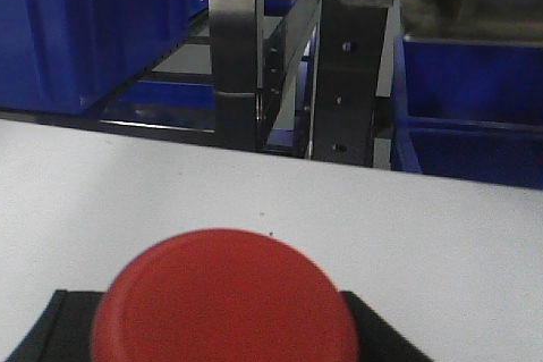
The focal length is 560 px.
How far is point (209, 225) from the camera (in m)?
0.311
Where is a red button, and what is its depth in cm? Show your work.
Pixel: (225, 342)
Edges: (92, 348), (356, 348)
Size in the image = 356 - 92 = 264 px
Physical size: about 3.8 cm
Distance = focal length * physical size / size in the image = 560 * 3.8 / 264 = 8.1 cm
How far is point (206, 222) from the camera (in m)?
0.309
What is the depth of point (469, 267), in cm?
26.6
